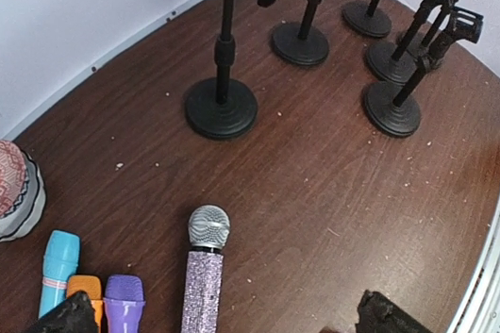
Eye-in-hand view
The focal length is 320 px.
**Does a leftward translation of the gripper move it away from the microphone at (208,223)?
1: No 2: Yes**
1

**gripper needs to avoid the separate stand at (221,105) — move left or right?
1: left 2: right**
2

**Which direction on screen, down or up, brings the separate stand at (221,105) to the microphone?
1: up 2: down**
2

